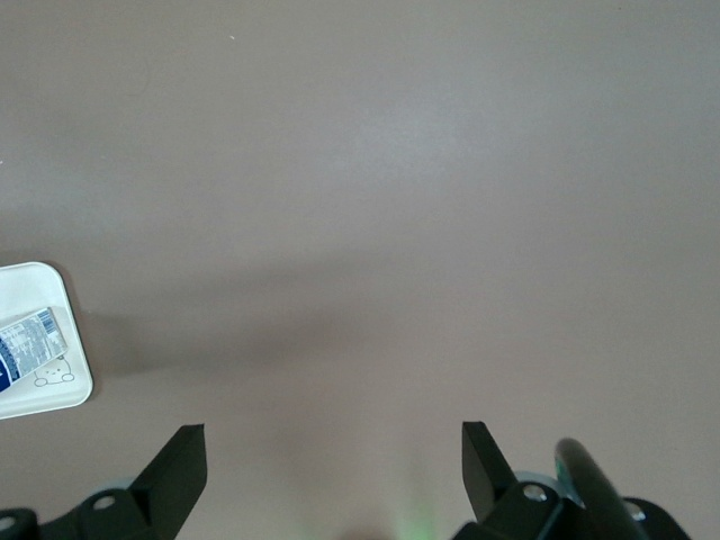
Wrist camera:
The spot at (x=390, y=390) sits 66 cm from the camera.
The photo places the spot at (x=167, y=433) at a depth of 67 cm.
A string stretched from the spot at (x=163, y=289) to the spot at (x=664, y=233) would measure 72 cm.
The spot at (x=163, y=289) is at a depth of 62 cm.
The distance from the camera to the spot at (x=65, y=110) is 58 cm.
